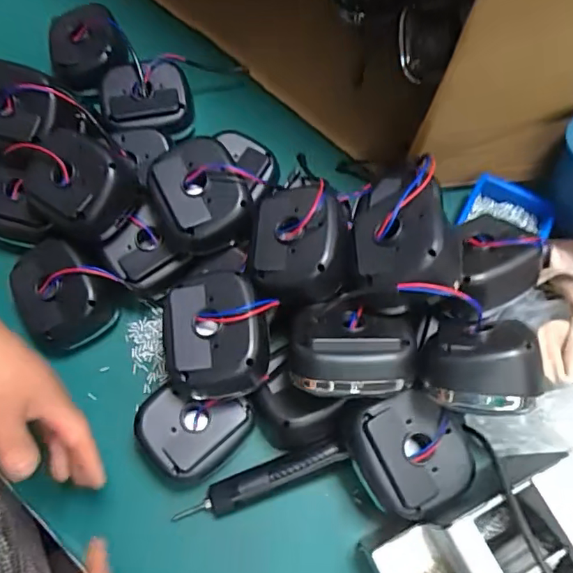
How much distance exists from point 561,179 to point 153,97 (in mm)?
503

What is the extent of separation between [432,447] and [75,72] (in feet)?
2.164

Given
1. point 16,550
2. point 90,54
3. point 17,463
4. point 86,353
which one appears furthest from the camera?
point 90,54

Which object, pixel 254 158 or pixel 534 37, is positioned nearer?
pixel 534 37

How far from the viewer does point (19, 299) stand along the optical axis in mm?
566

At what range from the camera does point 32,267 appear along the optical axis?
1.853ft

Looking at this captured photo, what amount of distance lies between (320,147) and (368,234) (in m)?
0.267

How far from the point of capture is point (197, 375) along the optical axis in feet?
1.517

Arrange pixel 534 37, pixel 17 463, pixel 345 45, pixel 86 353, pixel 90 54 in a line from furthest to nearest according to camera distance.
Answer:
pixel 345 45 → pixel 90 54 → pixel 86 353 → pixel 534 37 → pixel 17 463

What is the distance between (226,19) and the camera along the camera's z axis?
2.907 ft

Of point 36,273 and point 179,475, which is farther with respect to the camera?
point 36,273

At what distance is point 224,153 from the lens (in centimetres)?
55.1

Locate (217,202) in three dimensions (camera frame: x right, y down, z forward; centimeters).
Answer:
(-7.1, -8.7, 52.9)

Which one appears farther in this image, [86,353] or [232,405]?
[86,353]

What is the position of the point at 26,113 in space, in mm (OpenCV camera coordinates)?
(-296, -196, 581)

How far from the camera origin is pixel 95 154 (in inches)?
21.01

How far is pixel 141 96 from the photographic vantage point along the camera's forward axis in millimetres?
662

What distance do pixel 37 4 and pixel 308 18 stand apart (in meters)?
0.464

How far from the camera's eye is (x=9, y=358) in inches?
16.05

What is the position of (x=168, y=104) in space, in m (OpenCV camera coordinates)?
(-0.153, -0.236, 0.662)

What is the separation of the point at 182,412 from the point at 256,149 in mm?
320

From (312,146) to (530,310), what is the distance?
0.358 m

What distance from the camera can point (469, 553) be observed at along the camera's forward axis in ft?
1.299
